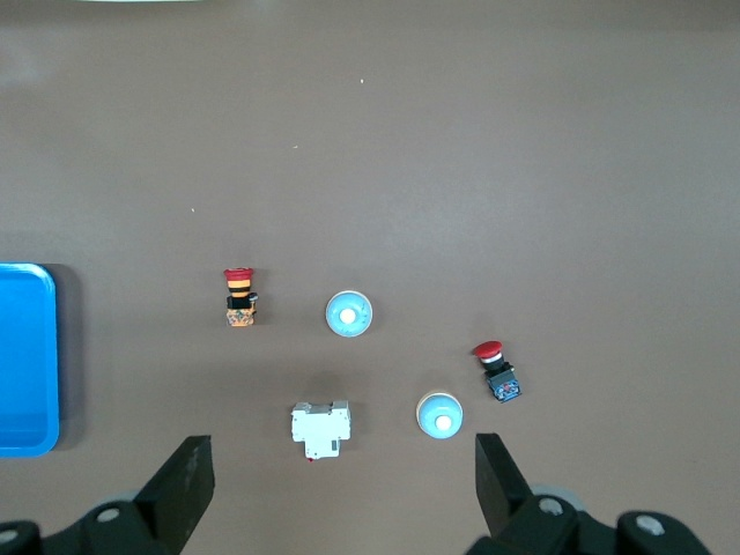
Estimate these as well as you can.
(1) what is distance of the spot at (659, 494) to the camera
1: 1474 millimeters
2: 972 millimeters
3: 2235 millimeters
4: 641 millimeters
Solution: 4
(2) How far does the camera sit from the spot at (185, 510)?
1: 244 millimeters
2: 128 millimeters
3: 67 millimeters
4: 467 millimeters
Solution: 2
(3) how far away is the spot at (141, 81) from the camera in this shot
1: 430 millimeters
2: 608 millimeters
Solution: 2
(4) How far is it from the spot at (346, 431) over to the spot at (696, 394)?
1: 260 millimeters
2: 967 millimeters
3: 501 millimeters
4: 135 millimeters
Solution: 3
